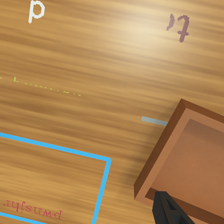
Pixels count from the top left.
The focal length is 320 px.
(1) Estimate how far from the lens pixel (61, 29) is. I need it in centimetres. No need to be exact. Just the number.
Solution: 19
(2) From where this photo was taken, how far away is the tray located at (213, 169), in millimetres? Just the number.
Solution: 219
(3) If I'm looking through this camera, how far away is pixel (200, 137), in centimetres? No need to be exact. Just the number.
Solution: 21
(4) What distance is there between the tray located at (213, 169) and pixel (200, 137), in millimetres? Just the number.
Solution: 25
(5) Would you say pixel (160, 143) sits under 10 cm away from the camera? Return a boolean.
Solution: False
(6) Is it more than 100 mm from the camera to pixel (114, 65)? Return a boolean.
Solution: True
